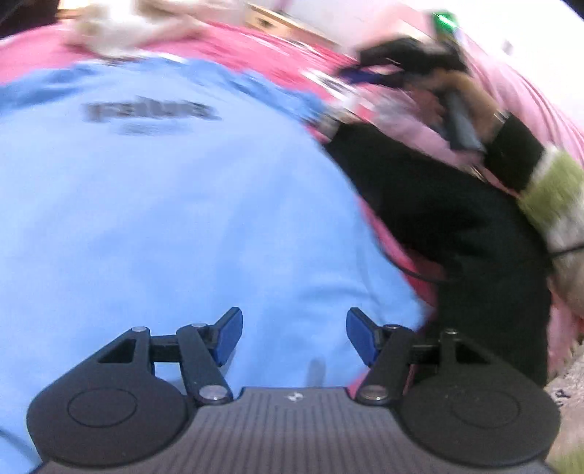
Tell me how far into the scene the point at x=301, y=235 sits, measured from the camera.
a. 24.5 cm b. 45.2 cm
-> a
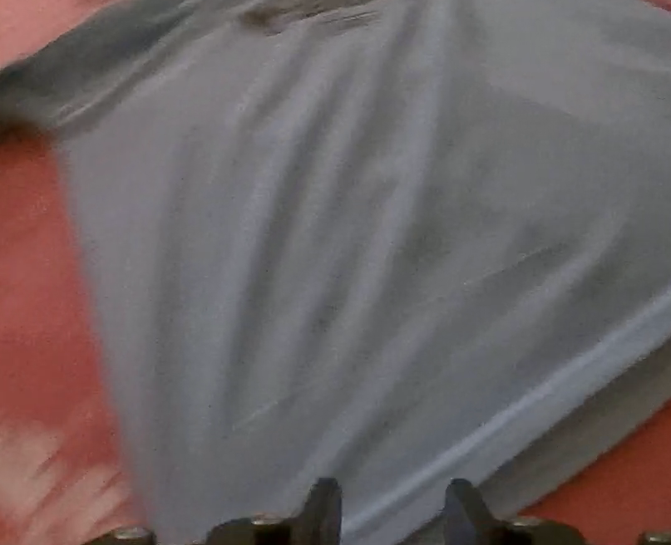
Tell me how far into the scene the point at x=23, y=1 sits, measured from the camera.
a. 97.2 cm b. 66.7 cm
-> b
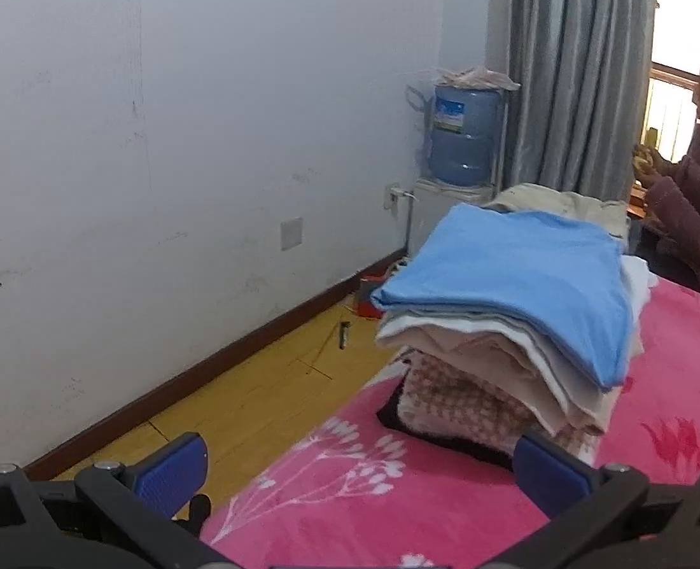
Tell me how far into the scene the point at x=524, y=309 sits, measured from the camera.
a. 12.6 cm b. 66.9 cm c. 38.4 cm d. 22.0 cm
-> c
